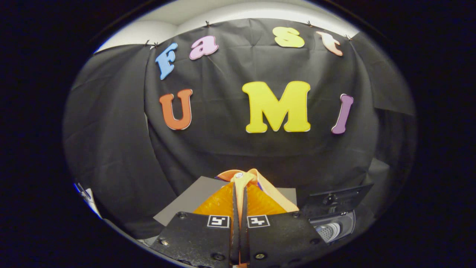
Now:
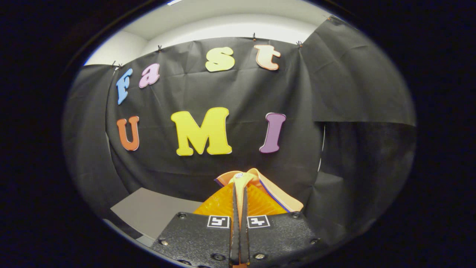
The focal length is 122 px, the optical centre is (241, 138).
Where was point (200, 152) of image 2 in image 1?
[275, 128]
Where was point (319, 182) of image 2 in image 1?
[371, 168]
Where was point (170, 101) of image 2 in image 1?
[237, 72]
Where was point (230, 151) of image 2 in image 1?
[308, 128]
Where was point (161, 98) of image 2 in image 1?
[225, 69]
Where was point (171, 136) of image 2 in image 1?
[241, 109]
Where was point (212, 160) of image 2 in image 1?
[285, 139]
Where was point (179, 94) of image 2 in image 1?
[250, 65]
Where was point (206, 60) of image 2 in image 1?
[274, 36]
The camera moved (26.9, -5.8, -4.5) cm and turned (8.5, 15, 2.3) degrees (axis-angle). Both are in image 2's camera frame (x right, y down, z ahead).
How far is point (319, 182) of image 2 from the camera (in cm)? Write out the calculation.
In image 1: (371, 168)
Lens distortion: too large to triangulate
Depth by eye: about 74.6 cm
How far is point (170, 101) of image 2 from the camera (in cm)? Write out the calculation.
In image 1: (237, 72)
Lens distortion: too large to triangulate
Depth by eye: about 65.9 cm
